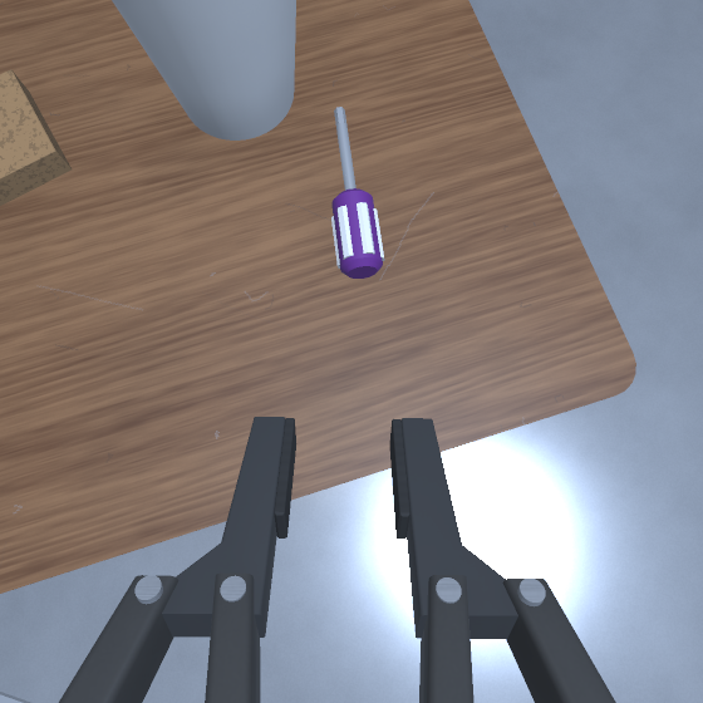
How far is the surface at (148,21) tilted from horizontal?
83°

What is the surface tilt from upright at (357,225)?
81°

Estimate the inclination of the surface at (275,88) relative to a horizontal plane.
83°

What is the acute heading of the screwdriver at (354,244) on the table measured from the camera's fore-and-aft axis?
6°

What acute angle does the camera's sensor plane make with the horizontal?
15°

